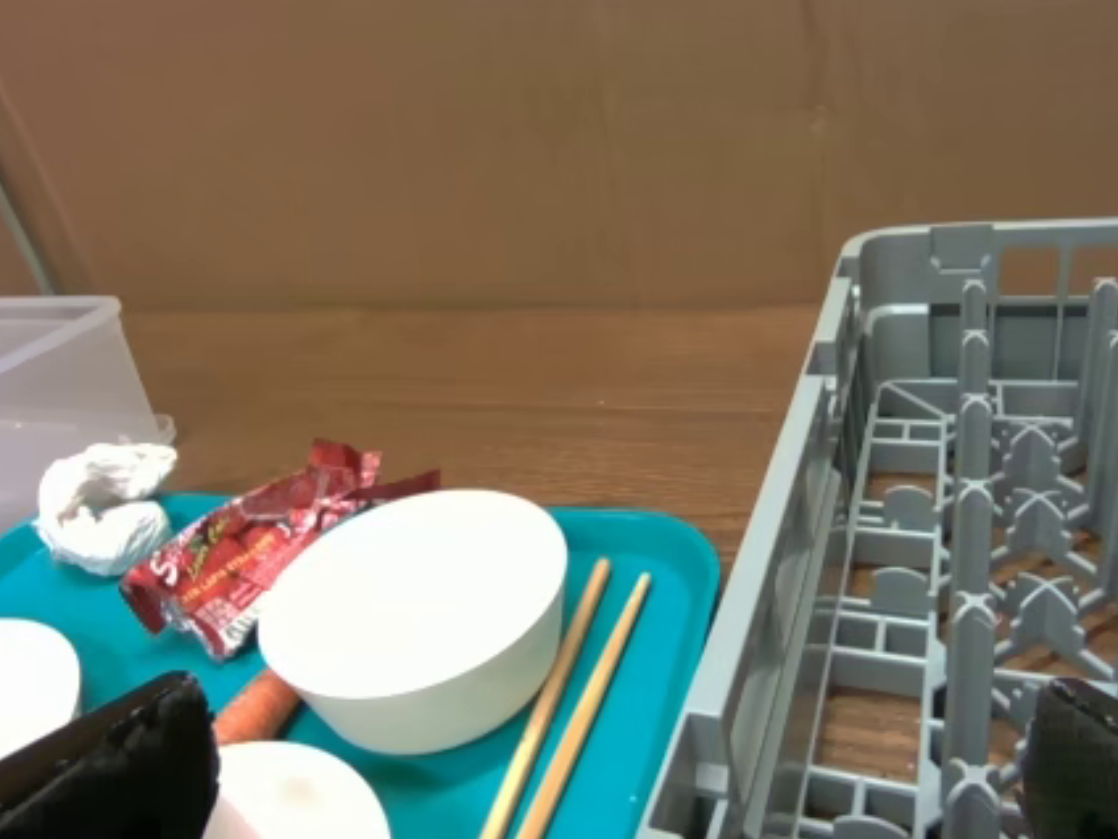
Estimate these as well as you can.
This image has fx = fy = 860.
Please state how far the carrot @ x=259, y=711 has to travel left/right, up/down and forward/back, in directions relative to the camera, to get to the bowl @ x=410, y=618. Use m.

Right: 0.056 m, up: 0.034 m and forward: 0.006 m.

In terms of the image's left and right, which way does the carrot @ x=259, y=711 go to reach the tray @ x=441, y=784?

Right.

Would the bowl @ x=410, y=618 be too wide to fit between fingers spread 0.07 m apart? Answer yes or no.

Yes.

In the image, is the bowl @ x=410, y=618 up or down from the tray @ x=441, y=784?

Up.

